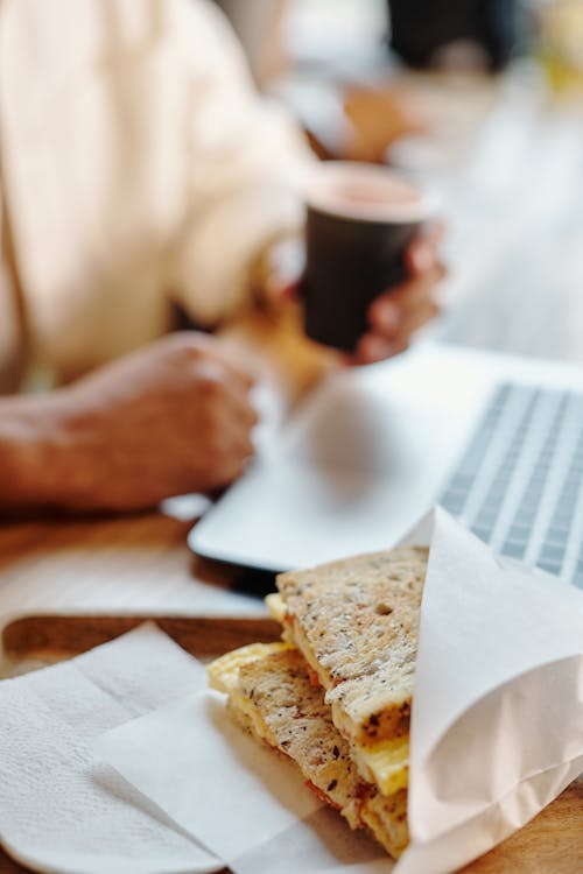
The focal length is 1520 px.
The camera depth at the sandwich at (339, 683) is 586 millimeters.
Tip to tip, the black coffee cup at (356, 245) measures about 104 millimeters.
For the sandwich at (339, 683), the width is 106 millimeters.
In the depth comparison of the black coffee cup at (356, 245) and the seeded bread slice at (310, 739), the closer one is the seeded bread slice.
In camera coordinates, the toasted sandwich half at (360, 649) has a depth of 599 millimeters.
